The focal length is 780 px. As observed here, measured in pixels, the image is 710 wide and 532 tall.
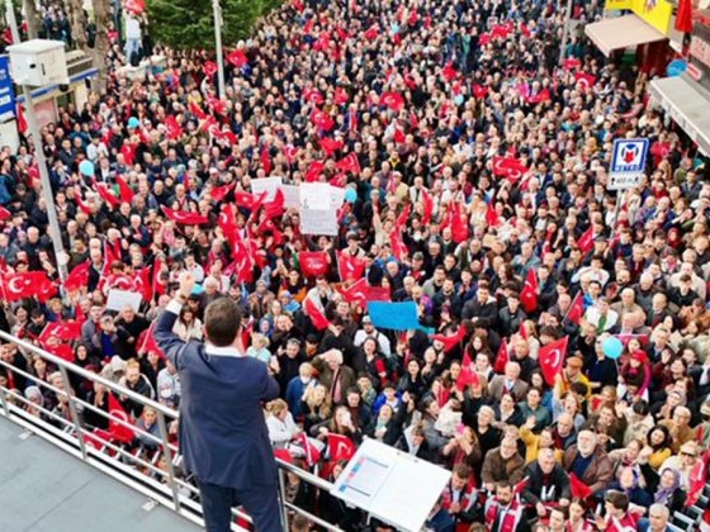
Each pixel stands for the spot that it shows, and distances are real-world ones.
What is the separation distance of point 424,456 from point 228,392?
14.2ft

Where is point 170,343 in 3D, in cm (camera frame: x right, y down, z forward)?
(-104, 44, 441)

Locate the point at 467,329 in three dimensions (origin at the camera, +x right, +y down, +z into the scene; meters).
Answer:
(1.43, 0.82, 9.96)

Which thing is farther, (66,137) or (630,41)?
(630,41)

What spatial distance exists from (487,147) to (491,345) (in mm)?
8150

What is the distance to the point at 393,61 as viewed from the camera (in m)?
25.3

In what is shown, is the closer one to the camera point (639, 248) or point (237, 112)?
point (639, 248)

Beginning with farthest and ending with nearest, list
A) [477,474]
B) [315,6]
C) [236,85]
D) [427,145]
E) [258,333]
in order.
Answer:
[315,6], [236,85], [427,145], [258,333], [477,474]

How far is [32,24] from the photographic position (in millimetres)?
23627

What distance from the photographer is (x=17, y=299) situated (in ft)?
35.5

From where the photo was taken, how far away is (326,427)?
820 centimetres

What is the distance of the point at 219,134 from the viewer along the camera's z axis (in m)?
17.9

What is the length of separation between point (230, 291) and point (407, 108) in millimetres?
11441

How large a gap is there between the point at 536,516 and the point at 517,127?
12255 millimetres

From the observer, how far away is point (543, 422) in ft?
27.6

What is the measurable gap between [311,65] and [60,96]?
8147mm

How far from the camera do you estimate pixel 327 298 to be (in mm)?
11003

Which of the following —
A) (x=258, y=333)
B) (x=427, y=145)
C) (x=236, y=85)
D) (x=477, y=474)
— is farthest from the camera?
(x=236, y=85)

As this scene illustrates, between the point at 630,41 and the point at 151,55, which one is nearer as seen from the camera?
the point at 630,41

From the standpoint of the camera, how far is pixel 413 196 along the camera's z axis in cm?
1492

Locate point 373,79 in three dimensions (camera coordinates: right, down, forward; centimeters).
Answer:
(56, -567, 2368)

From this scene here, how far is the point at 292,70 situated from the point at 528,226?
14.2 m

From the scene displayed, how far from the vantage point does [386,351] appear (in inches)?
386
